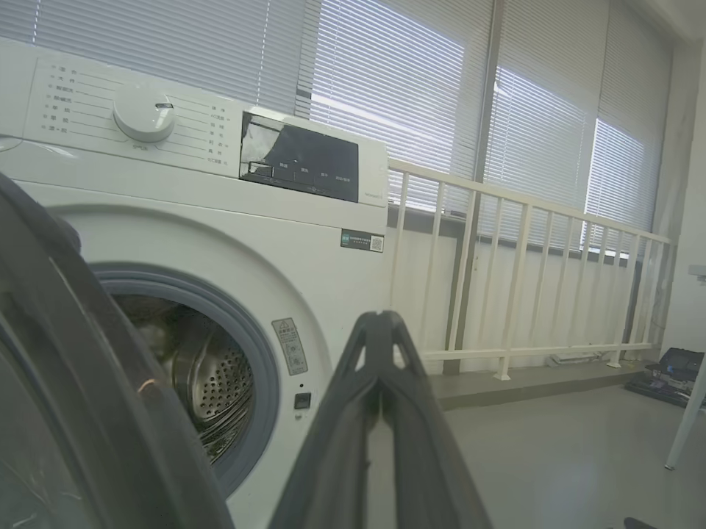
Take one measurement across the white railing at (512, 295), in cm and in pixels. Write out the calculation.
Real size ≈ 73.8 cm
Edge pixels: (497, 358), (537, 198)
Size in pixels = √((537 − 497)² + (358 − 198)²) = 165 px
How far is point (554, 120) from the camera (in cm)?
181.3
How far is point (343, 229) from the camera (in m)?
0.458
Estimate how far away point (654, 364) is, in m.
2.060
